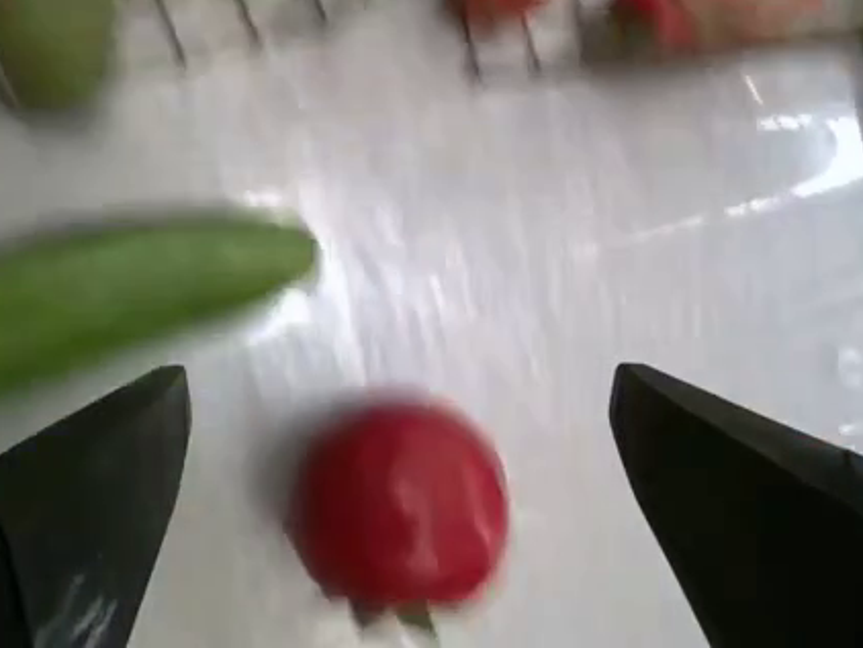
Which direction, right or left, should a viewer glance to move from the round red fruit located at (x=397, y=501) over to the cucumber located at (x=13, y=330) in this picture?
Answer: Left.
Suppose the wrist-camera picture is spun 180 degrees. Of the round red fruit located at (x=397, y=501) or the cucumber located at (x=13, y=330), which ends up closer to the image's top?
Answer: The round red fruit.
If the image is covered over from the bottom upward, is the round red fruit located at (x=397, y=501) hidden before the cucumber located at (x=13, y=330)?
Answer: Yes.
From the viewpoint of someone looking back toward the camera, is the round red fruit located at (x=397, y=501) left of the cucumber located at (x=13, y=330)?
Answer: Yes.
